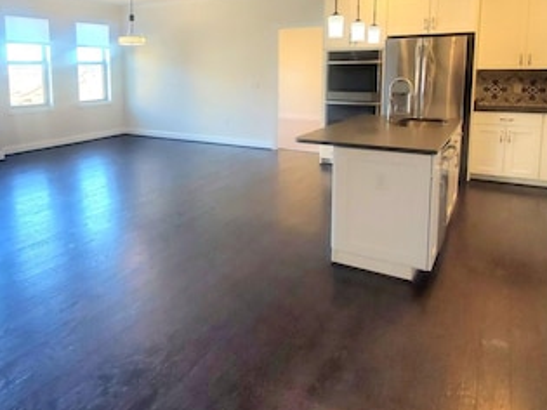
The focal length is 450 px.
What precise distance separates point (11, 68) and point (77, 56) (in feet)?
4.51

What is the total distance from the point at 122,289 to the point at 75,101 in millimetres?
5992

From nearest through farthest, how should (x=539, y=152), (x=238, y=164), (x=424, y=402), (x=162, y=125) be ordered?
(x=424, y=402) < (x=539, y=152) < (x=238, y=164) < (x=162, y=125)

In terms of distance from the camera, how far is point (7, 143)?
6.72m

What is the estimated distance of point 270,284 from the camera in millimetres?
3167

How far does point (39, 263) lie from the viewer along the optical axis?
3.24m

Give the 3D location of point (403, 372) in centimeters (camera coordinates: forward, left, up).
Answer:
(240, -58, -76)

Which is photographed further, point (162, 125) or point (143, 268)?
point (162, 125)

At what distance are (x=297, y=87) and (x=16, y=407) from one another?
10019mm

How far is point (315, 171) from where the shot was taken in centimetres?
634

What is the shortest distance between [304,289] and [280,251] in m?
0.61

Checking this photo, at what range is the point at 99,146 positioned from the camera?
25.3 ft

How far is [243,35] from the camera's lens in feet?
24.2

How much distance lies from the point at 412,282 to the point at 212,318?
1403 millimetres

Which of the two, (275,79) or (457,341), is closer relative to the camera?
(457,341)

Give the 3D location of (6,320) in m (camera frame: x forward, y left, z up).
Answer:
(2.55, 1.56, -0.66)

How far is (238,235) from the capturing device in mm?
3967

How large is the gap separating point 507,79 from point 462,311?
4.09 metres

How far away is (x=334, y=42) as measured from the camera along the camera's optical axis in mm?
6107

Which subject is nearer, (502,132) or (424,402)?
(424,402)

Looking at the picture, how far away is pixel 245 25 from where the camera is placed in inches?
289

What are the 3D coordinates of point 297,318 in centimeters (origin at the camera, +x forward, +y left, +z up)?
(278, -11, -63)

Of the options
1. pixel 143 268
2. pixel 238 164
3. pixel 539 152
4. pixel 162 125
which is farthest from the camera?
pixel 162 125
